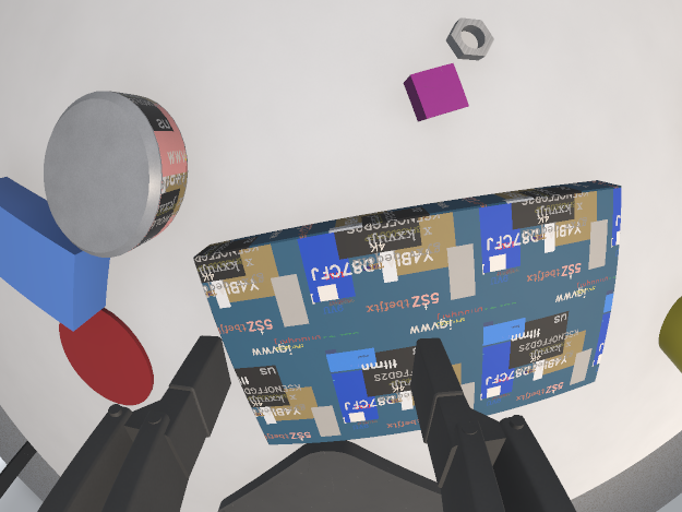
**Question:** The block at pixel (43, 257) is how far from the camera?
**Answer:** Looks like 14.2 cm.

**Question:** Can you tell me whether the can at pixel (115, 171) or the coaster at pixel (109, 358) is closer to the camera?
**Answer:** Closer: the can

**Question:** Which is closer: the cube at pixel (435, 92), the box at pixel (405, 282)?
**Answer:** The cube is closer.

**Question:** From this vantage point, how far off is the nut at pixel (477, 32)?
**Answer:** Estimated at 13.0 cm.

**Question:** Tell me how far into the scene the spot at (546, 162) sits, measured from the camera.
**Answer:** Its depth is about 15.4 cm.

